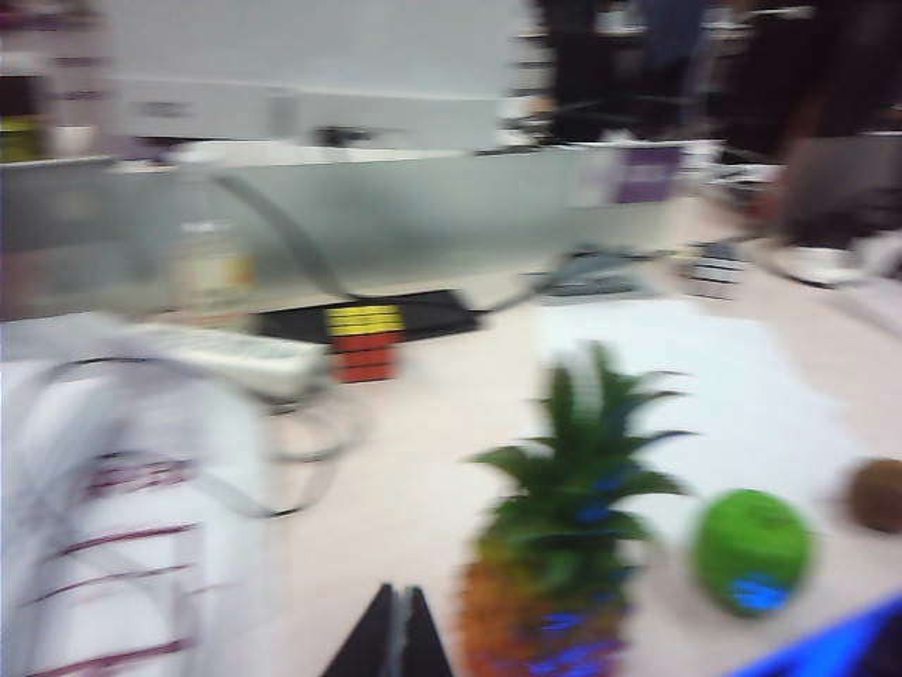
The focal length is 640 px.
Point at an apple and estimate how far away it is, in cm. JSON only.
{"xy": [753, 552], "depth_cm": 40.8}
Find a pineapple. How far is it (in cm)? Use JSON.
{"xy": [543, 621], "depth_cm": 31.9}
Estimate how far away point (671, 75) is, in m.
3.405
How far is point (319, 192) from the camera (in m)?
0.753
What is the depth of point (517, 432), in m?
0.595
